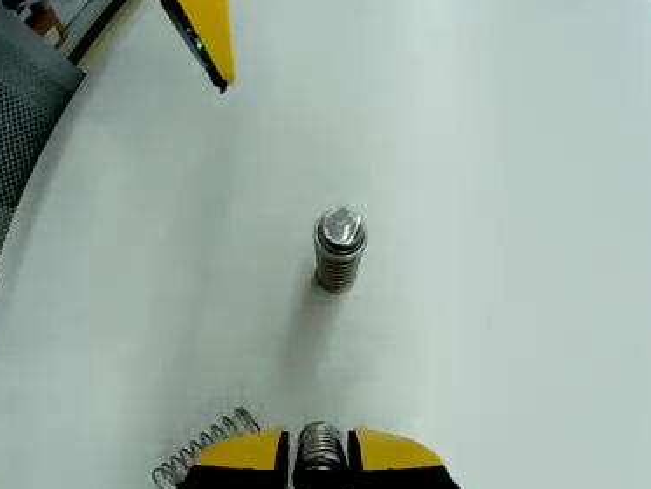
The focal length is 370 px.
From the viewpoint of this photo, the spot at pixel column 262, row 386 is 0.15 metres away.
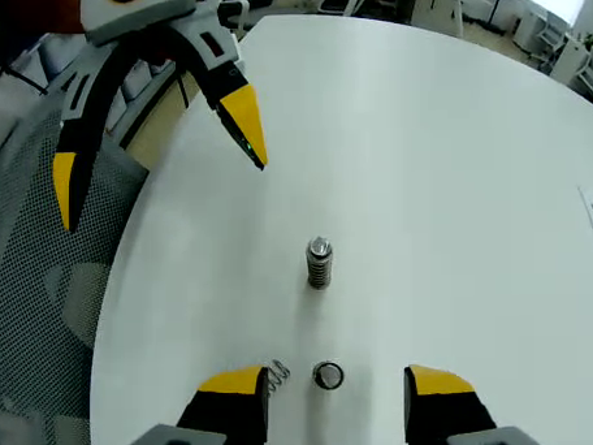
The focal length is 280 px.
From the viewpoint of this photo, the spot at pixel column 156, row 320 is 0.20 metres away.
